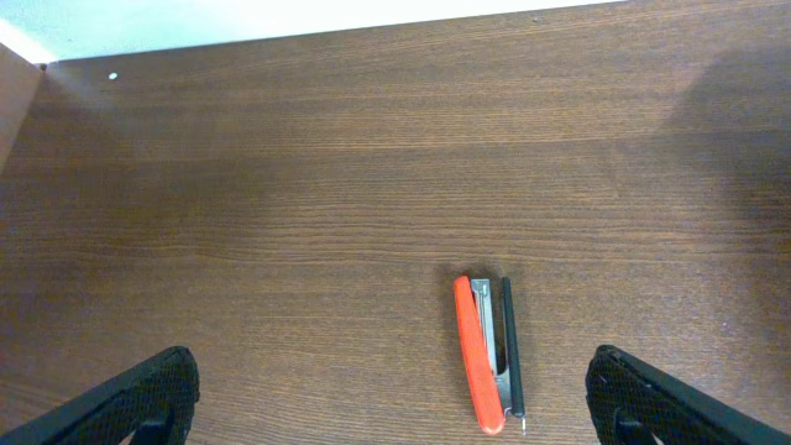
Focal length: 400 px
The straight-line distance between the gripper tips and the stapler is 20 cm.
